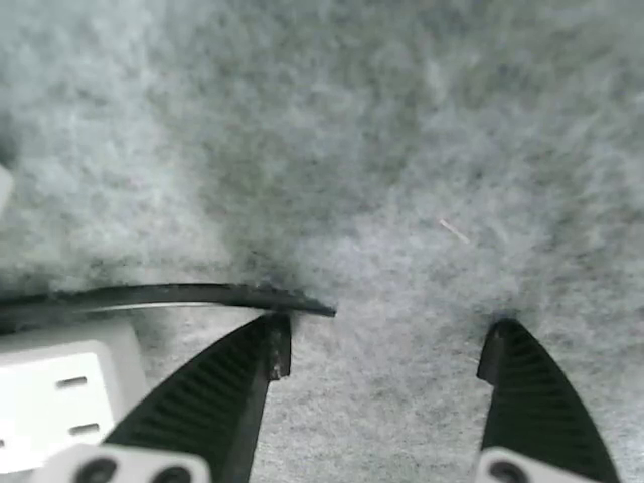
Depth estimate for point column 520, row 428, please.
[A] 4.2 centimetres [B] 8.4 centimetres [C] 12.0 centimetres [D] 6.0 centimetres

B

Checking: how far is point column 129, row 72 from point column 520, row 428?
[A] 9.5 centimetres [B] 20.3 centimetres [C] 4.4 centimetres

A

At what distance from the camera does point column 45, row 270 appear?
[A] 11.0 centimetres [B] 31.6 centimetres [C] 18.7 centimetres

A

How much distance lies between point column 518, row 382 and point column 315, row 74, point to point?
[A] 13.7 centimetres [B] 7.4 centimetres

B

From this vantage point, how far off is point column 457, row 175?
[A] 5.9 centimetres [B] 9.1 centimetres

B

